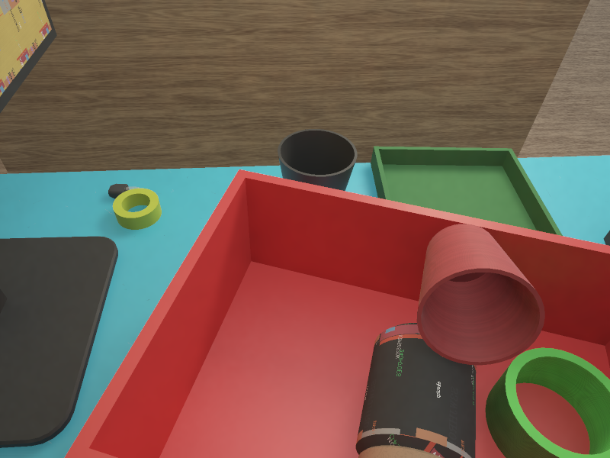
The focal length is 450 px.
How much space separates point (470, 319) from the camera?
355 mm

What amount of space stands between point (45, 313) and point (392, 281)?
1.102 ft

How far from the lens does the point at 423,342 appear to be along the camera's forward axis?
1.113 ft

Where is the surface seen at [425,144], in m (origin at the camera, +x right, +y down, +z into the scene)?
(0.264, -0.185, 0.994)

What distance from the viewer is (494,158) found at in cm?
62.0

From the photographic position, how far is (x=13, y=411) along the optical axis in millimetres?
365

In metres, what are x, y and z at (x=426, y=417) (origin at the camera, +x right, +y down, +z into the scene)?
(0.080, 0.124, 0.300)

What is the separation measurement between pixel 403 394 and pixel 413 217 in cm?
14.8

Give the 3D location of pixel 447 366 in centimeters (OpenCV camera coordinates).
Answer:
(10.3, 9.9, 32.7)

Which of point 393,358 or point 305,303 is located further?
point 305,303

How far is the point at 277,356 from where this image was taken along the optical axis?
416mm

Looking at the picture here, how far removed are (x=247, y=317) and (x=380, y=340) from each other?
5.52 inches

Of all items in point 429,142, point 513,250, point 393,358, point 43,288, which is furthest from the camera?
point 429,142

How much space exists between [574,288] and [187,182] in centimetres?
44.6

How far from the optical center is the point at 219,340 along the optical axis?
0.425 metres

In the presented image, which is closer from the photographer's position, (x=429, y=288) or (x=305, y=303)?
(x=429, y=288)

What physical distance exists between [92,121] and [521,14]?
817 mm

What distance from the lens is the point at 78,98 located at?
0.837 m

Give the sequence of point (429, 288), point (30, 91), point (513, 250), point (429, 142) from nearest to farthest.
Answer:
1. point (429, 288)
2. point (513, 250)
3. point (30, 91)
4. point (429, 142)

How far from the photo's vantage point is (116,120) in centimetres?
87.7

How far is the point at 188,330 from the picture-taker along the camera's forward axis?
1.160ft

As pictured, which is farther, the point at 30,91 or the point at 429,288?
the point at 30,91

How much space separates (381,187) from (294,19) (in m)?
0.392
